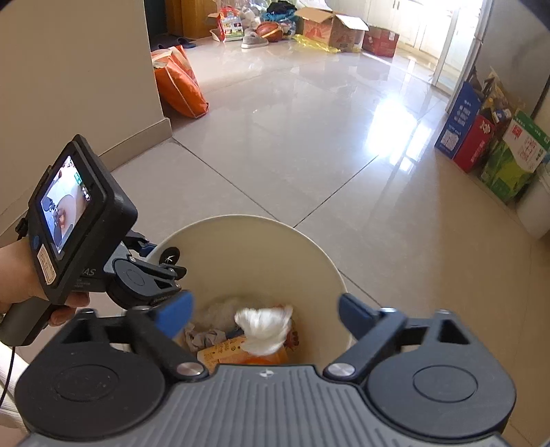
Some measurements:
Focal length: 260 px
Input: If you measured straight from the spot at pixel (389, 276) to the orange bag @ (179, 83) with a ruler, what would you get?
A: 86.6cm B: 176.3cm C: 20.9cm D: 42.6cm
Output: A
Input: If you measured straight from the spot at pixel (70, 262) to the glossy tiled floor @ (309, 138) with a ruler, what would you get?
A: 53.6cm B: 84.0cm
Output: B
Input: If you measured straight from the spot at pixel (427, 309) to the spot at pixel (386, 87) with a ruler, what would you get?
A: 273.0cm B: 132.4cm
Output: B
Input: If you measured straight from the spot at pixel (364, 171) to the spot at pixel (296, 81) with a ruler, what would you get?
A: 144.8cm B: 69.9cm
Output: B
